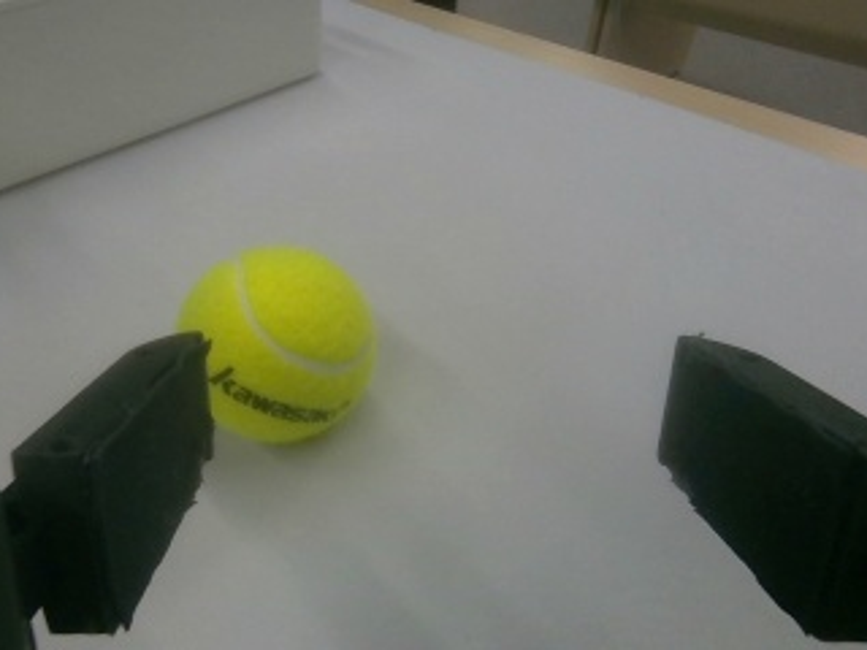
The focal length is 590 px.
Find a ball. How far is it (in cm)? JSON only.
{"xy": [277, 345], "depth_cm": 17.0}
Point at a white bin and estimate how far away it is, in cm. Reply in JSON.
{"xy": [77, 74], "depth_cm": 32.8}
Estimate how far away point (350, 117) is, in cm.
39.6
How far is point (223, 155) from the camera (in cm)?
36.3
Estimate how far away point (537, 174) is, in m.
0.342
